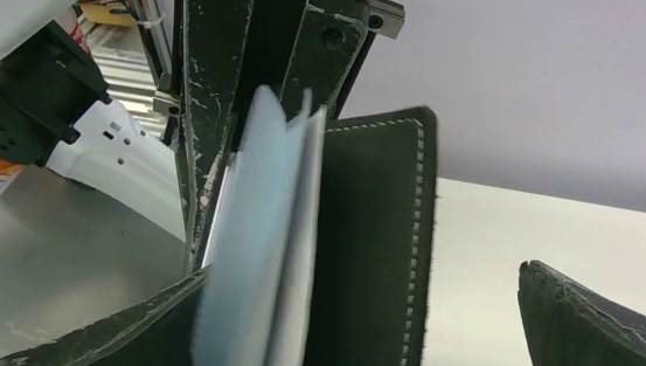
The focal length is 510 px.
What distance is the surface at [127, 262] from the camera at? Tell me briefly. Depth: 65.5 centimetres.
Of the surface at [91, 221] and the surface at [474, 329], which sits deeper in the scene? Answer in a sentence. The surface at [91, 221] is further away.
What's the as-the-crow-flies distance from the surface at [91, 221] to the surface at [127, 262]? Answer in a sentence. The distance is about 9.0 centimetres.
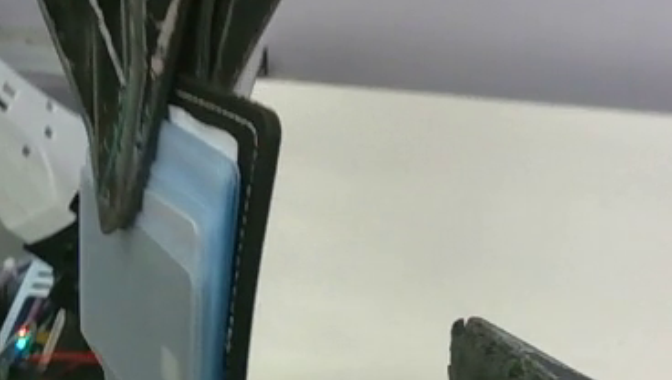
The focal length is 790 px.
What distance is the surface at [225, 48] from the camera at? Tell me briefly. Depth: 18.5 centimetres.
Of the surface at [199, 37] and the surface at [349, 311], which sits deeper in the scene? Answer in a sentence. The surface at [349, 311] is further away.
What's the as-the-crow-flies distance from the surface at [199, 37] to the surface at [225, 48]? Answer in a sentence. The distance is about 0.7 centimetres.
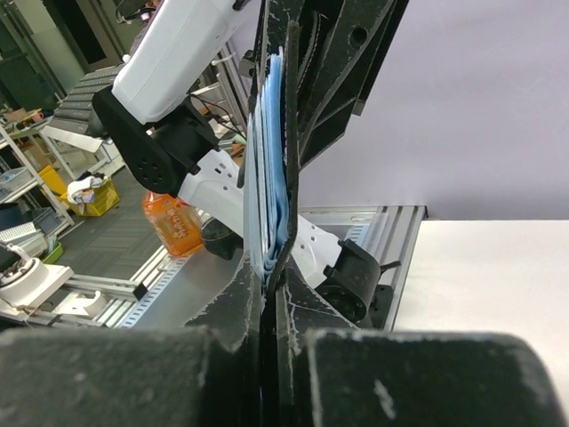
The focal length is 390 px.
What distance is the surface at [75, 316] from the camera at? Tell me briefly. Depth: 78.7 centimetres.
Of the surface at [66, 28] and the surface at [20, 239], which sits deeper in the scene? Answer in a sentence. The surface at [66, 28] is further away.
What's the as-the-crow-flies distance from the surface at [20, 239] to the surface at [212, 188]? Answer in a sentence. The distance is about 288.8 centimetres.
